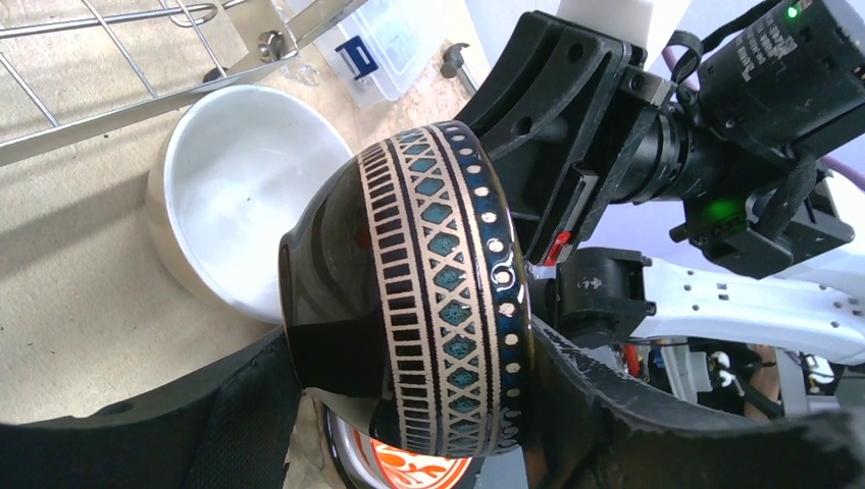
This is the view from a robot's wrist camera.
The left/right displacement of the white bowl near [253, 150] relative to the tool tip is 3.8 inches left.
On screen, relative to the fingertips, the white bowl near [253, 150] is higher.
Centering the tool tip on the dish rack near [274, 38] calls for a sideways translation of 2.8 inches left.
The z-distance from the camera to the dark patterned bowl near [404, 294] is 3.5 inches.
